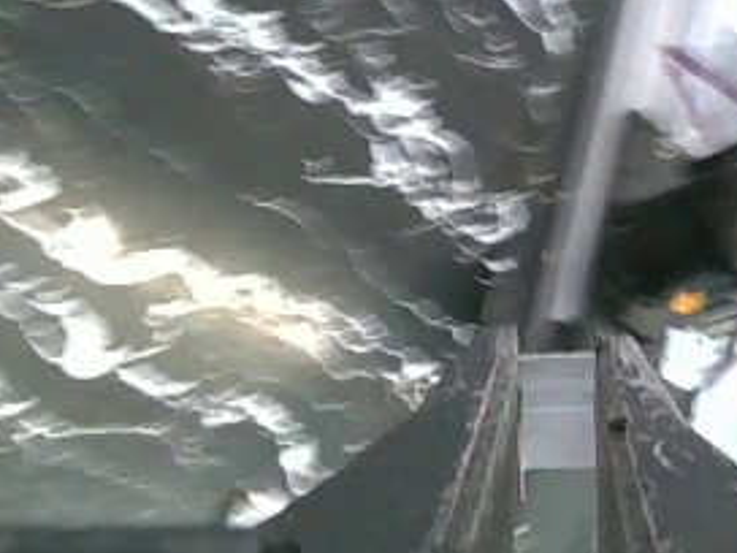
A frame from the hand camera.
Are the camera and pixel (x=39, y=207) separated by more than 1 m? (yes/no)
No.
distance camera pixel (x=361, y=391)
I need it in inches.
About 20.2 in.
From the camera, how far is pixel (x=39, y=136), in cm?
About 45.9 cm.
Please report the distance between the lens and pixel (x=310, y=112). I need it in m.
About 0.539 m.
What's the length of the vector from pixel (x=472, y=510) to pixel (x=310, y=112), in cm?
About 46.5 cm.
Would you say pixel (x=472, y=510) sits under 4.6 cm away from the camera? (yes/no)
No.
